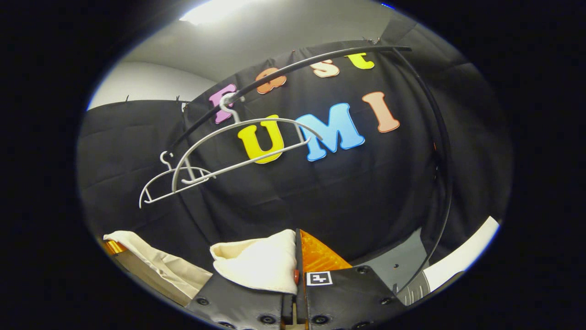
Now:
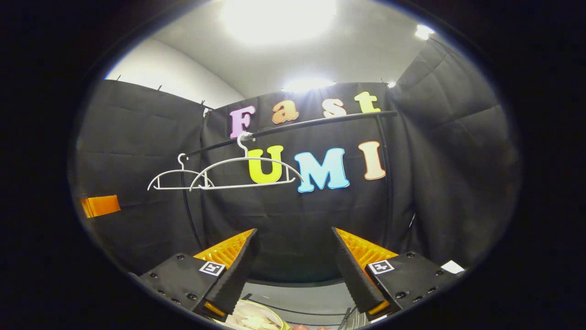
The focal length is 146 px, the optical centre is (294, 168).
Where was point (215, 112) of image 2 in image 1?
[193, 103]
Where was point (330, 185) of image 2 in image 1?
[344, 145]
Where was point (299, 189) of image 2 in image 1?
[309, 157]
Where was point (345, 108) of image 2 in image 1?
[335, 65]
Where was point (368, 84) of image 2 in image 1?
[351, 41]
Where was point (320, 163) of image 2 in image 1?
[326, 123]
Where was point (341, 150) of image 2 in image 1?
[345, 105]
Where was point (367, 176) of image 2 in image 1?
[381, 128]
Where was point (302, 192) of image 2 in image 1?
[314, 160]
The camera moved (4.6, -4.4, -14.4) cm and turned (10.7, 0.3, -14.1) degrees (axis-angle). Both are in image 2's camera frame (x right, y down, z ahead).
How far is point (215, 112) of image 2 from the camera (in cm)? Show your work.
In image 1: (193, 103)
Lens distortion: too large to triangulate
Depth ≈ 118.3 cm
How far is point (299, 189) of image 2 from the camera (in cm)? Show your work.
In image 1: (309, 157)
Lens distortion: small
Corrected for the turn = (309, 157) rotated by (-10.7, -0.3, 14.1) degrees = (307, 188)
Disparity in x = 307 - 299 = 8 px, too small to triangulate
Depth ≈ 98.0 cm
